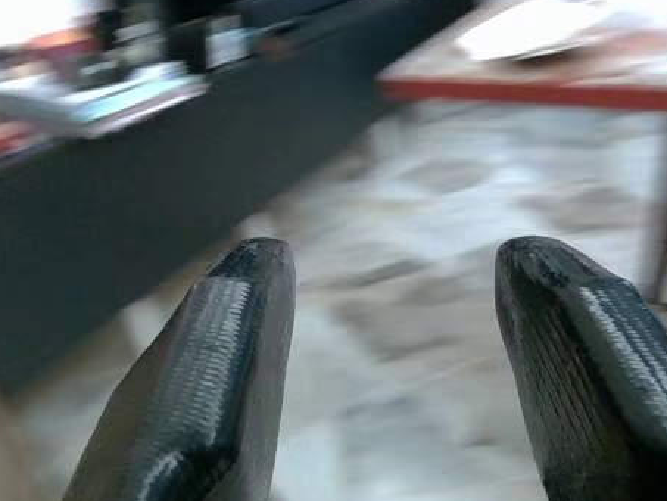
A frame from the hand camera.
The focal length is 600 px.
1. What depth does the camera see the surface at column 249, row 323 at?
Roughly 6.9 centimeters.
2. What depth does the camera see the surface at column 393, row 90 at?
Roughly 51.8 centimeters.
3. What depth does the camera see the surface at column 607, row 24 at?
Roughly 56.4 centimeters.
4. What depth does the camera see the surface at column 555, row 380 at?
Roughly 7.5 centimeters.
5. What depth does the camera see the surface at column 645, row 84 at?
Roughly 41.7 centimeters.
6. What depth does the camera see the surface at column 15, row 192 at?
Roughly 89.4 centimeters.
